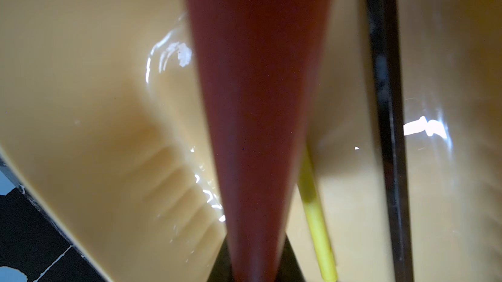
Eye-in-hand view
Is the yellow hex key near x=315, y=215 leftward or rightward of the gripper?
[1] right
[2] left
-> [1] right
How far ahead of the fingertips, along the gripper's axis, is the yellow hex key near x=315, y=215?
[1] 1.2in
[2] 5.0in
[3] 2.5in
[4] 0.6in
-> [4] 0.6in
